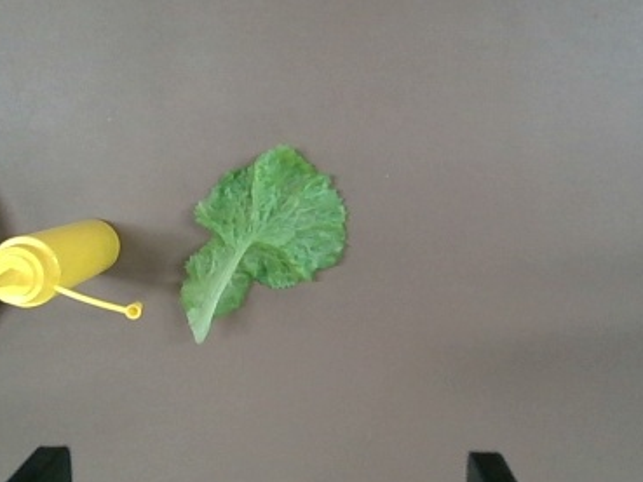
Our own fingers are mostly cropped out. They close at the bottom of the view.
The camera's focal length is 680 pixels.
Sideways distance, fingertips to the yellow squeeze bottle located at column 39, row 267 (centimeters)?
16.9 left

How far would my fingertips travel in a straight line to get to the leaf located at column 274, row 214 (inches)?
15.9

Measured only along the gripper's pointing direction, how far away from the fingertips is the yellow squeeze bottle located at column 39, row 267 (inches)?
10.8

